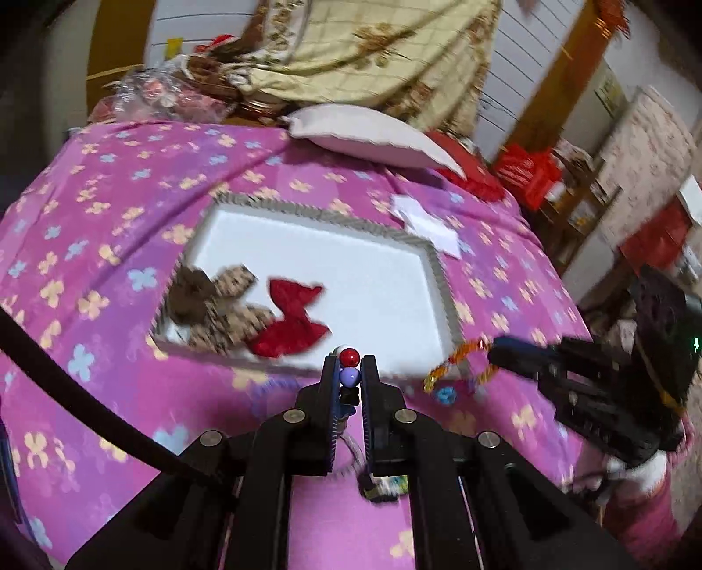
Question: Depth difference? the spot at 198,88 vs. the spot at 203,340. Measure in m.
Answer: 0.328 m.

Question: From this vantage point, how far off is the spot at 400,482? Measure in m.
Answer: Somewhere near 0.200 m.

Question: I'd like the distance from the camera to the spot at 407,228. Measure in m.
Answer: The spot at 407,228 sits about 0.451 m away.

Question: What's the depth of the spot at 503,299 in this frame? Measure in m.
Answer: Looks like 0.461 m.

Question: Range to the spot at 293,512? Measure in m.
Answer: Somewhere near 0.170 m.

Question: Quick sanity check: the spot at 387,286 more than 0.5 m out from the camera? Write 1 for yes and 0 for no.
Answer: 0

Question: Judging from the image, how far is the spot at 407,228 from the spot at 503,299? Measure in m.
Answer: About 0.232 m.

